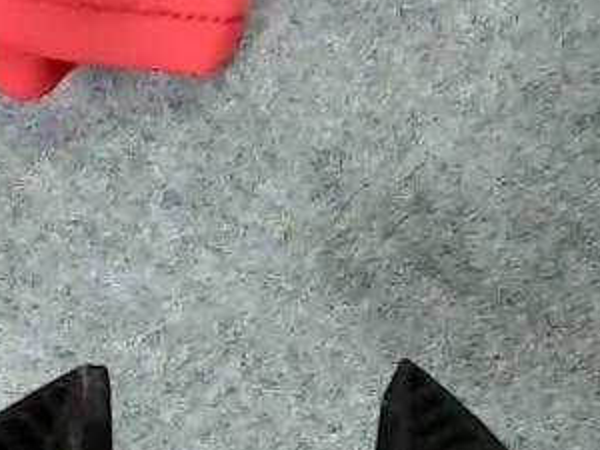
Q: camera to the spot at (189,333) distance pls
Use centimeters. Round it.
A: 21
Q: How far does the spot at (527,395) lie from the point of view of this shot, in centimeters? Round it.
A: 23
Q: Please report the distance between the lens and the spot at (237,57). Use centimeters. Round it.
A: 19
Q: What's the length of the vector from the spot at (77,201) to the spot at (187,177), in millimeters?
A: 25
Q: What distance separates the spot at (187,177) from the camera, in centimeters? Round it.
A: 20
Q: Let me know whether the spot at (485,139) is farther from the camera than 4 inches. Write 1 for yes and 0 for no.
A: 1
